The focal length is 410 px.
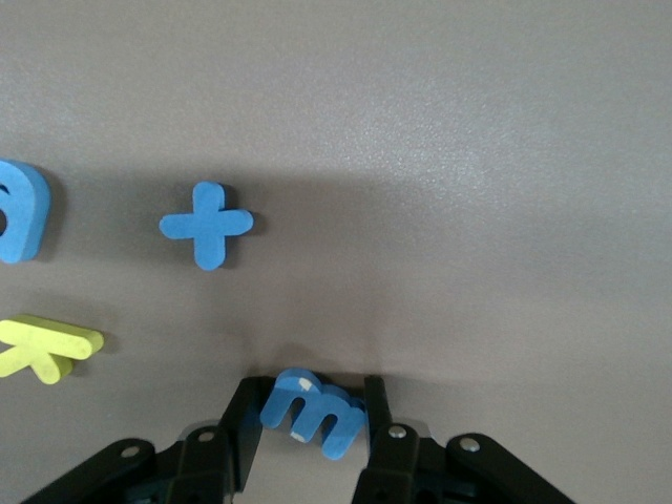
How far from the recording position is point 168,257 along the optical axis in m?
0.144

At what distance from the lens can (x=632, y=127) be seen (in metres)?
0.141

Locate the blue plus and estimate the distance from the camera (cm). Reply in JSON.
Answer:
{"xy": [206, 225], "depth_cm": 13.6}

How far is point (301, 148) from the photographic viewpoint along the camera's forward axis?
0.139 metres

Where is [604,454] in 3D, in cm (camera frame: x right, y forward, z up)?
(10.7, 16.2, -8.1)

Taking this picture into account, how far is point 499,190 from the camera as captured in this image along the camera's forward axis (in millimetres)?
143

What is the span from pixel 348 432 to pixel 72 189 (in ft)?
0.428

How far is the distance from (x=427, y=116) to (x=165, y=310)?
0.380ft

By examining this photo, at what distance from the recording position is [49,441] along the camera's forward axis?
15.4 centimetres

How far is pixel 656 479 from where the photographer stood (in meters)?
0.164

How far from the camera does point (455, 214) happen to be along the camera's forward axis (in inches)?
5.69

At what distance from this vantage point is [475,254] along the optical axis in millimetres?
147

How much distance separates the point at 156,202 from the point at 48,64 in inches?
2.17

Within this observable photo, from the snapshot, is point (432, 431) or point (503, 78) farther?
point (432, 431)

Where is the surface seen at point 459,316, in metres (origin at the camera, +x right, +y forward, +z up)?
(0.045, 0.151, -0.023)
